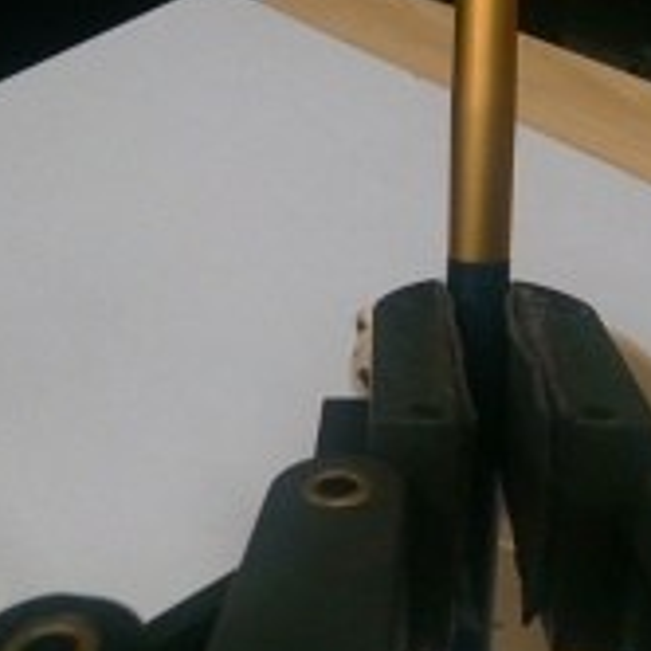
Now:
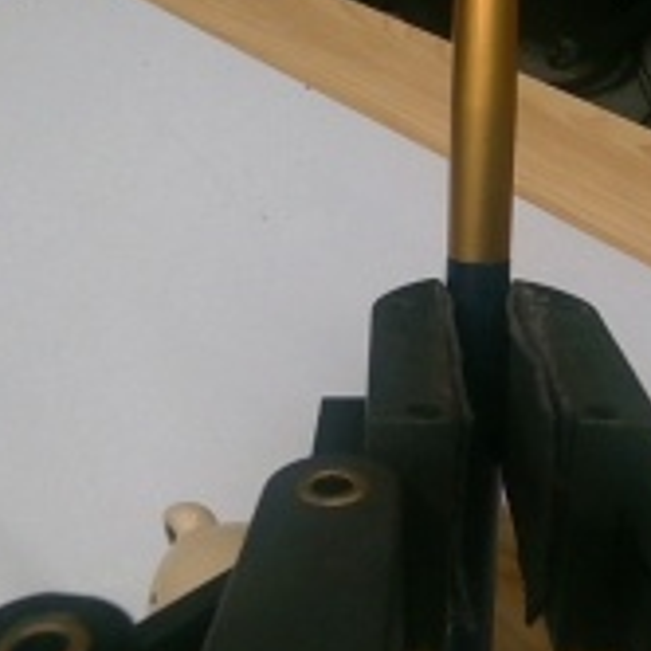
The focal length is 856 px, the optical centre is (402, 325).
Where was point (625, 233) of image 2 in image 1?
out of view
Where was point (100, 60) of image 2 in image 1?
[245, 60]
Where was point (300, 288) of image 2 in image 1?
[418, 229]
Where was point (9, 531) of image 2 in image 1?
[206, 399]
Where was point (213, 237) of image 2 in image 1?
[346, 193]
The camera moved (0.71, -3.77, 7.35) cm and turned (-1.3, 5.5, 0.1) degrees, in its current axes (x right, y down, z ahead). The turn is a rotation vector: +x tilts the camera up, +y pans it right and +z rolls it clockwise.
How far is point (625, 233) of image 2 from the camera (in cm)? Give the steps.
Match in image 1: out of view, so can't triangulate
Estimated depth ≈ 34.8 cm
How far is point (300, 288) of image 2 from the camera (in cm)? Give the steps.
Match in image 1: (418, 229)
Lens distortion: small
With the camera's turn undone = (418, 229) rotated by (1.3, -5.5, -0.1) degrees = (335, 209)
Disparity in y = 209 - 288 = -79 px
Pixels from centre = 209 - 325 = -116 px
Depth = (focal length * move down - pixels from centre * move ahead) / disparity = (856 * (-3.77) - (-116) * 7.35) / (-79) = (-3227.12 - (-852.6)) / (-79) = -2374.52 / (-79) = 30.1 cm
